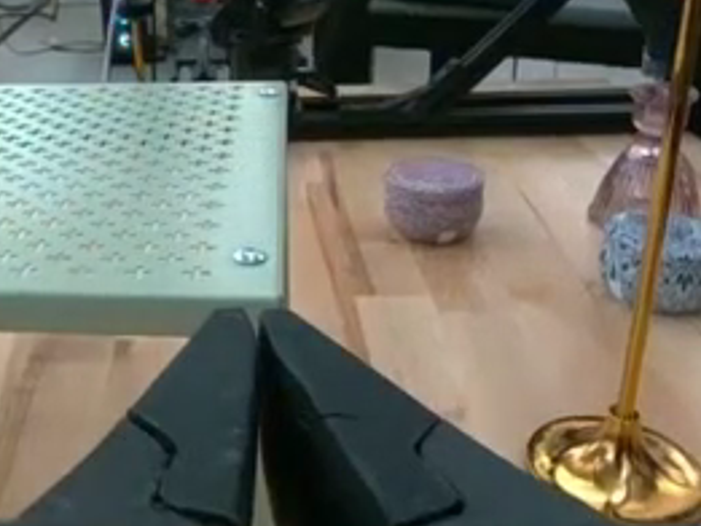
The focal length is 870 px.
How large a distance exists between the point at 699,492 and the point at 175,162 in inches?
9.27

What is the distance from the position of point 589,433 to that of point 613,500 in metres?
0.04

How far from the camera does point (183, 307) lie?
20.4cm

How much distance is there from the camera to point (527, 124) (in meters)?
0.79

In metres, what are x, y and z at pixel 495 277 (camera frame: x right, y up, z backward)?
(0.083, -0.008, -0.549)

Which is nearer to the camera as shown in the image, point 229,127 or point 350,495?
point 350,495

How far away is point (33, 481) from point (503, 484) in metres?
0.34

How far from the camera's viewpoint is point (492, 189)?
673 millimetres

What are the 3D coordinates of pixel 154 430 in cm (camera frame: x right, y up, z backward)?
(-1.6, -1.4, -7.2)

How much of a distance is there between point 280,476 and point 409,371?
1.199 feet

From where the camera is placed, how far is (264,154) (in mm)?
280

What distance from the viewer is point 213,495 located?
6.3cm

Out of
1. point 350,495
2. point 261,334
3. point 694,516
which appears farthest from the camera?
point 694,516

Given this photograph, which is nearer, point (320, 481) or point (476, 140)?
point (320, 481)

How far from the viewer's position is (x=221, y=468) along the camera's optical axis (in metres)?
0.07

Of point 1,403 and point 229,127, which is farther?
point 1,403

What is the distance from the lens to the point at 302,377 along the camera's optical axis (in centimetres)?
8.6

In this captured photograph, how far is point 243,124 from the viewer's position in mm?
305

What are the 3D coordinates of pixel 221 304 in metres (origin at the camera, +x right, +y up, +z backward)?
(-0.031, -0.010, -0.205)

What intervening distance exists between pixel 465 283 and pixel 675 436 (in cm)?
14.7

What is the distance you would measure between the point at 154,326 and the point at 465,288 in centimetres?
34.8

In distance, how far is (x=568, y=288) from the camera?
1.787 feet

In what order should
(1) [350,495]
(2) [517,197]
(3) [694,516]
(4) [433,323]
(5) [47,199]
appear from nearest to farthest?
(1) [350,495], (5) [47,199], (3) [694,516], (4) [433,323], (2) [517,197]
